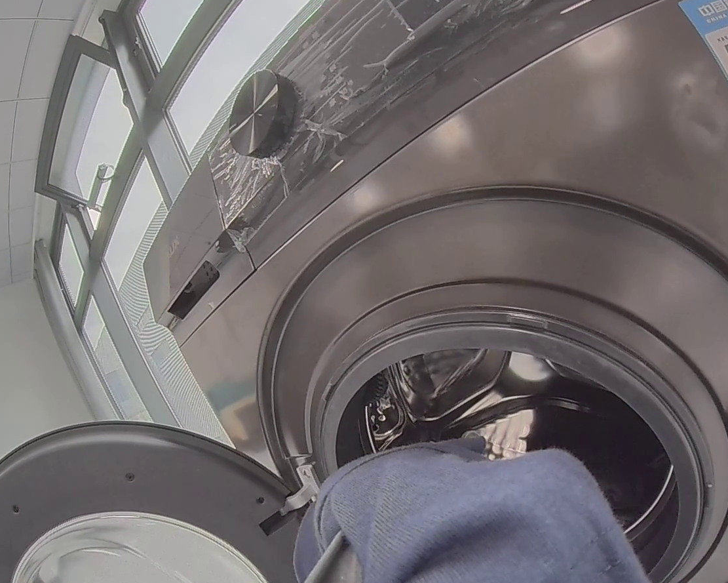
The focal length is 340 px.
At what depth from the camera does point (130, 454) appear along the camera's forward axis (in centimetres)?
25.3

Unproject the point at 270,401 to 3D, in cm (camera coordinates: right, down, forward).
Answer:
(-9.3, 10.7, 31.8)

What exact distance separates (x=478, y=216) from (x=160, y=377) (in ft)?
8.568

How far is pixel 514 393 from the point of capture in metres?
0.473

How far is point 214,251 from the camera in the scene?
0.282m

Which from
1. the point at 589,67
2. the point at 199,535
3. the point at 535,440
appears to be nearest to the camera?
the point at 589,67

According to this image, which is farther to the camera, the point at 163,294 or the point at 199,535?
the point at 163,294

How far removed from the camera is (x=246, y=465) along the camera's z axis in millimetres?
303

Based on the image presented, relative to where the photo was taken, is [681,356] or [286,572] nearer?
[681,356]

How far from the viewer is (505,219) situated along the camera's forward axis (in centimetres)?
16.9

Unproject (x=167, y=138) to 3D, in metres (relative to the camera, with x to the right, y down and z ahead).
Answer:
(-0.930, -0.757, 1.455)

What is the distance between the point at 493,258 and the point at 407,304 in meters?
0.062

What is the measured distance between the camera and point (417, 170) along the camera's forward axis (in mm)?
182

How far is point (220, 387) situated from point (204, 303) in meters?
0.102

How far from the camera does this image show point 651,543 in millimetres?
172

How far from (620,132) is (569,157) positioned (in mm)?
27

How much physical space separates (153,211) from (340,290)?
1.925m

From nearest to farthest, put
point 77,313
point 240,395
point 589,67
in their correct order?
point 589,67, point 240,395, point 77,313

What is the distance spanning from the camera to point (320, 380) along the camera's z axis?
27.5cm

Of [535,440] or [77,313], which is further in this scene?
[77,313]

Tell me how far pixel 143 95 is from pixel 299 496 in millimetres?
1986

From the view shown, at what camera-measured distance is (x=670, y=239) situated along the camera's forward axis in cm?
12.5

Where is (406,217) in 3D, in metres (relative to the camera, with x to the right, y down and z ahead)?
(0.024, -0.043, 0.196)
